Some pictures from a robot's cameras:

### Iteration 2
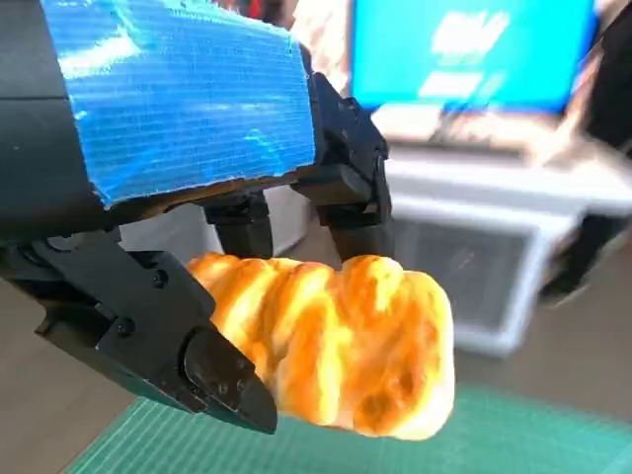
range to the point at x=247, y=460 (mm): 282
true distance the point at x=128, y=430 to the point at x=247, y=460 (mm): 98

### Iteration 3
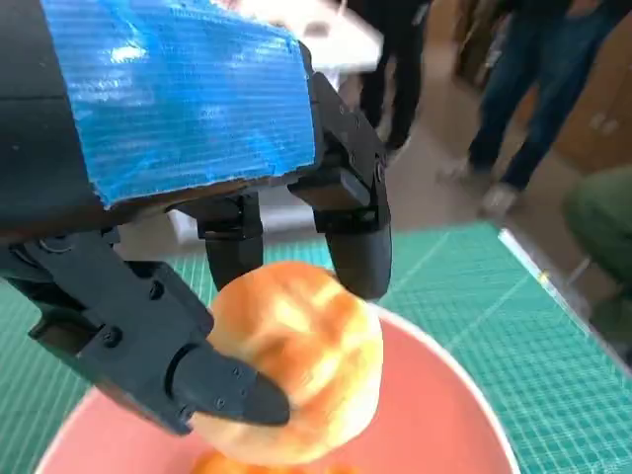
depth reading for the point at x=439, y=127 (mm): 2411
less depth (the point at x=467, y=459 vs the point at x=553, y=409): point at x=467, y=459
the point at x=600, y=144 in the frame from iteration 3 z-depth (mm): 1811
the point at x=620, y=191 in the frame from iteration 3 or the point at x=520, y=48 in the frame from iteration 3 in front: point at x=620, y=191 in the frame from iteration 3
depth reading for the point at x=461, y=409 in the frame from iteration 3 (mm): 185
